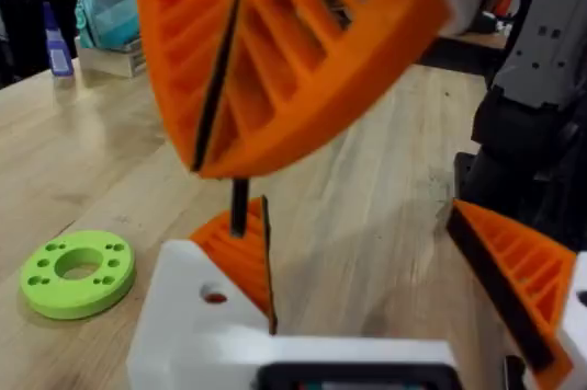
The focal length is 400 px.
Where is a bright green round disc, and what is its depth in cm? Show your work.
Pixel: (63, 297)
Endpoints: (21, 274), (133, 274)
Apparent size = 133 - 21 = 112 px
Physical size ≈ 8.8 cm
Depth = focal length × physical size / apparent size = 400 × 8.8 / 112 = 31.4 cm
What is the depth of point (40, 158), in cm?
49.7
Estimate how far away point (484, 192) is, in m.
0.451
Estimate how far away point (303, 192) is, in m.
0.483
